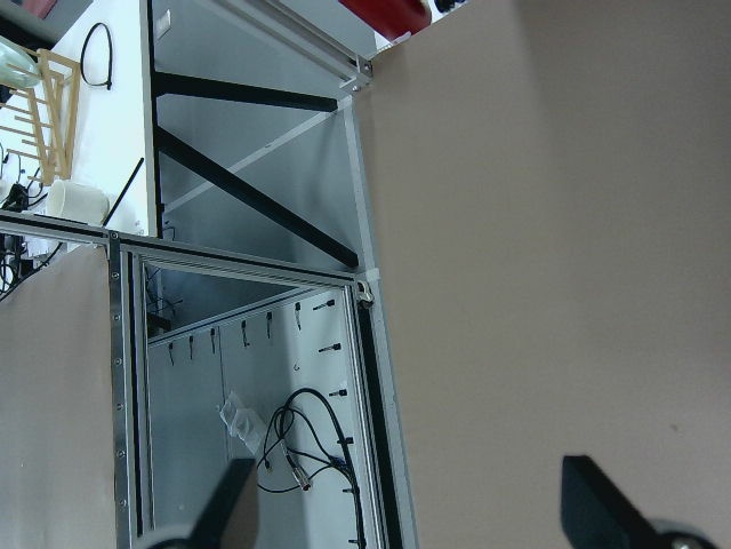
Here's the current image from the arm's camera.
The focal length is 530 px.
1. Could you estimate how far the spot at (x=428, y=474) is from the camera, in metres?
Approximately 0.554 metres.
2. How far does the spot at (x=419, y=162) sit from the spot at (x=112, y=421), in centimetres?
Just about 52.8 centimetres.
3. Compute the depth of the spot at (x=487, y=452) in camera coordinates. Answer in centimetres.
Estimated at 52.0 centimetres.
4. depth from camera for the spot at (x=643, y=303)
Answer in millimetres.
Depth: 457 millimetres.
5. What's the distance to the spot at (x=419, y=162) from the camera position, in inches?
That's 24.4 inches.
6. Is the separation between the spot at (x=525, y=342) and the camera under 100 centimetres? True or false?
True.
